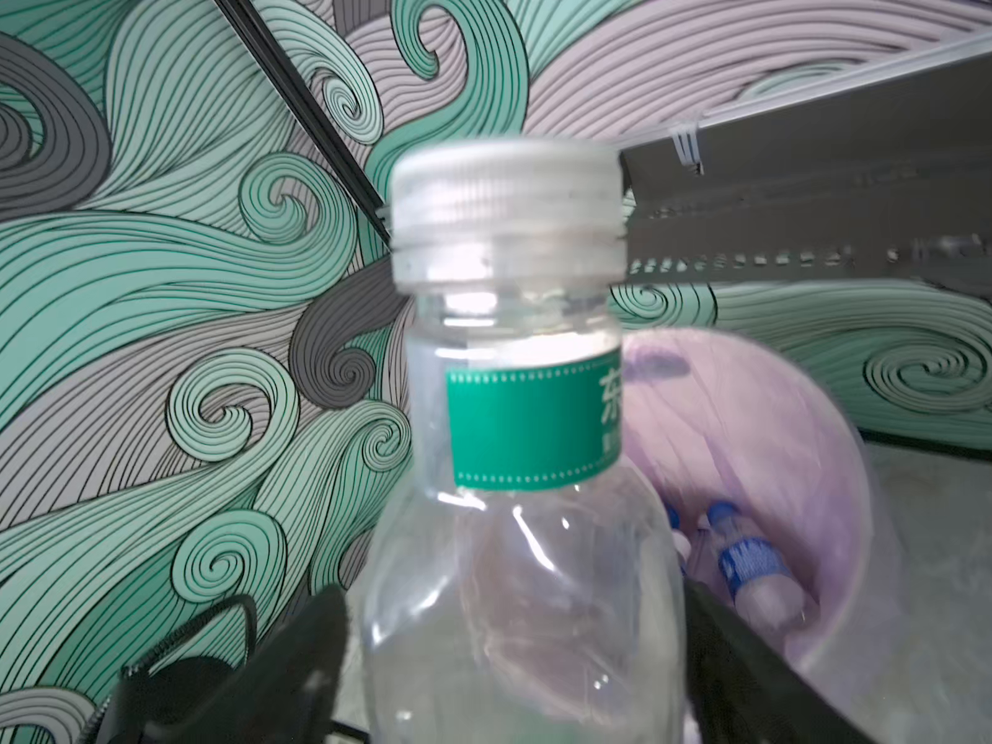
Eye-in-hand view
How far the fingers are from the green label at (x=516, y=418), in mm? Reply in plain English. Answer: The green label at (x=516, y=418) sits 47 mm from the gripper's fingertips.
